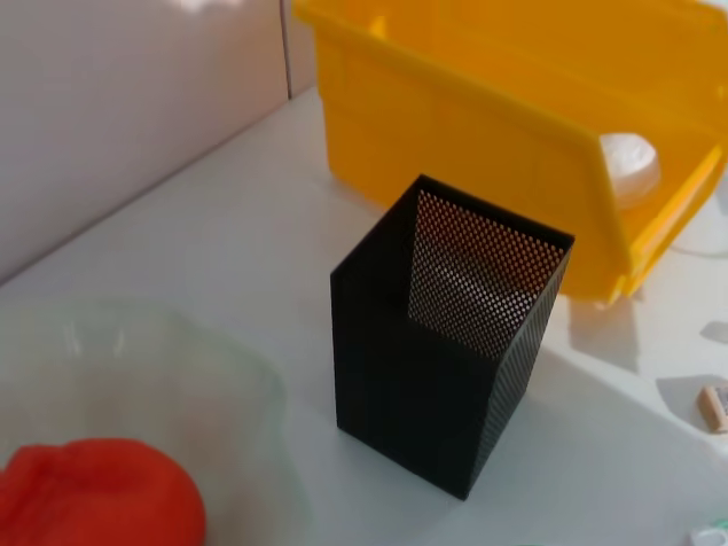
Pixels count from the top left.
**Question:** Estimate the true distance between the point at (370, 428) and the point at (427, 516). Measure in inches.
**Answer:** 1.8 inches

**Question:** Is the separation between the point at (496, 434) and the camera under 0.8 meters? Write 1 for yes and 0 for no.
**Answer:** 1

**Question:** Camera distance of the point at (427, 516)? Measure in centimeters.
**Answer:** 31.4 centimeters

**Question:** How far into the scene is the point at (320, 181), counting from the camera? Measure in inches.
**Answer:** 18.4 inches

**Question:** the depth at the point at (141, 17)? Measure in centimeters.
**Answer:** 39.7 centimeters

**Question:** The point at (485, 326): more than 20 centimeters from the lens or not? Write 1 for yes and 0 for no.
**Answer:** 1

